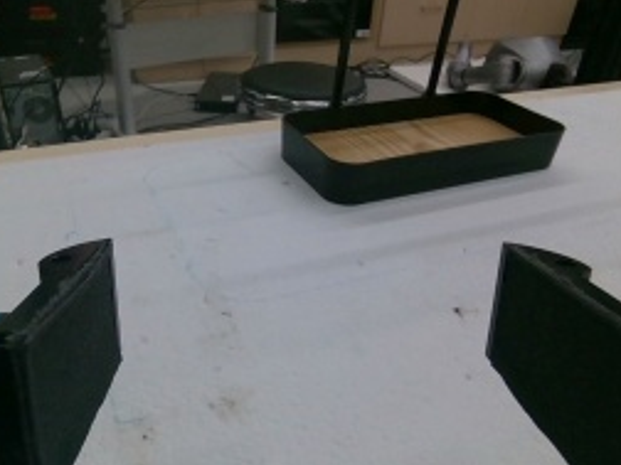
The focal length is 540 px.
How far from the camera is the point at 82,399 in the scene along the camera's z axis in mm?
78

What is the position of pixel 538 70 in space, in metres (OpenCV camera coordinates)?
(0.940, -0.676, 2.359)

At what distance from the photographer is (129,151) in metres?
0.414

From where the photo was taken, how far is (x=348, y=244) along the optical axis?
1.063 feet

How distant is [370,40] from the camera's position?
113.85 inches

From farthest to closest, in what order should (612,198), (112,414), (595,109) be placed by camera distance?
1. (595,109)
2. (612,198)
3. (112,414)

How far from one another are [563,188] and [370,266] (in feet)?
0.611

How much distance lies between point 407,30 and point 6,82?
2094 mm

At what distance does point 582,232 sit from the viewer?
1.167 ft

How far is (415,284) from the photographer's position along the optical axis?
0.297 m

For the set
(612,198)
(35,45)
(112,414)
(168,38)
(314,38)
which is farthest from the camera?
(314,38)

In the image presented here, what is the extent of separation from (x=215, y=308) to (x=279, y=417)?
0.072 metres

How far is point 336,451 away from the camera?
0.203 metres

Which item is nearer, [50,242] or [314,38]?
[50,242]

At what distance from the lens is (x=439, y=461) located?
20.4 centimetres

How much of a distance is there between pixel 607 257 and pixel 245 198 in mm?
224

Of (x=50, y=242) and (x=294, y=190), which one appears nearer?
(x=50, y=242)

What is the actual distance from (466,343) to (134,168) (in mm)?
261

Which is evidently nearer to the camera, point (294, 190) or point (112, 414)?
point (112, 414)

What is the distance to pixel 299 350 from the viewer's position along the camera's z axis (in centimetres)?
24.6

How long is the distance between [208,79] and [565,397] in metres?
2.648

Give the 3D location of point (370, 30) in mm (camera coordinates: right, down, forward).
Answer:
(306, -1054, 2875)

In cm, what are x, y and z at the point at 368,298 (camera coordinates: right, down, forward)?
(2.9, 3.5, 28.2)
